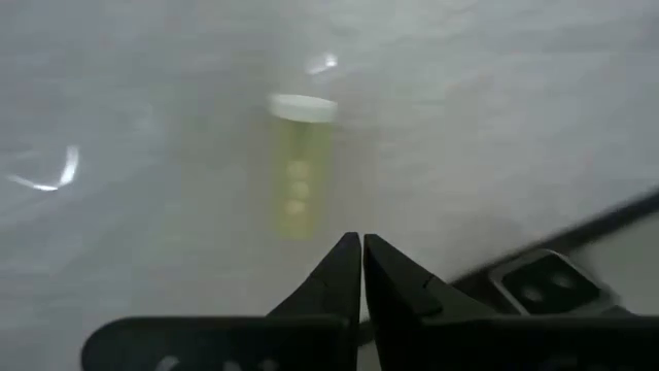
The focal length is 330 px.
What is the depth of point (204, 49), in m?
0.134
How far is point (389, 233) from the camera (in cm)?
18.8
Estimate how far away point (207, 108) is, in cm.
14.3
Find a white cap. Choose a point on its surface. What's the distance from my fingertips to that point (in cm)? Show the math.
Where the fingertips would meet: pixel (363, 247), depth ≈ 11.0 cm
White cap: pixel (303, 108), depth ≈ 15.1 cm
Ahead = object depth − fingertip depth = 15.1 − 11.0 = 4.1 cm
Right of the fingertips ≈ -2.3 cm
Down from the fingertips ≈ -5.5 cm
Straight-line distance = √(ahead² + right² + down²) = √(4.1² + (-2.3)² + (-5.5)²) = 7.2 cm
